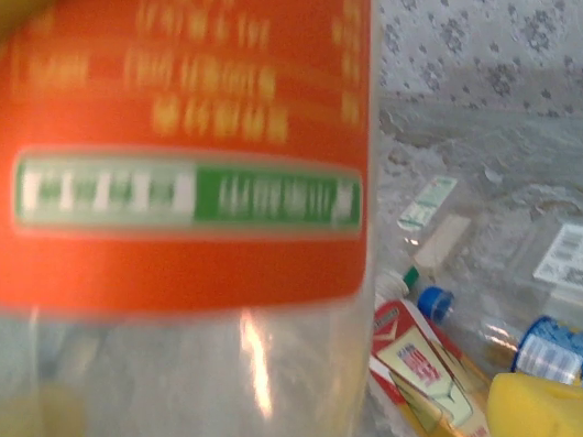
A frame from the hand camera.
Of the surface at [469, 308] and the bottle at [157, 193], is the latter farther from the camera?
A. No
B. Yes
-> A
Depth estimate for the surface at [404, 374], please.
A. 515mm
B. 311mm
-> B
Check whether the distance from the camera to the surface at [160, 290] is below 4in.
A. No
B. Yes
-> B
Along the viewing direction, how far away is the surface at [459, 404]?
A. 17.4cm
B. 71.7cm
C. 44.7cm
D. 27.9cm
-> D
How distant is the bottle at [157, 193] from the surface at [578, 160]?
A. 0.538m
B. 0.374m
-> A
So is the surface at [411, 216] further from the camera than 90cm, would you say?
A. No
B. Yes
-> A
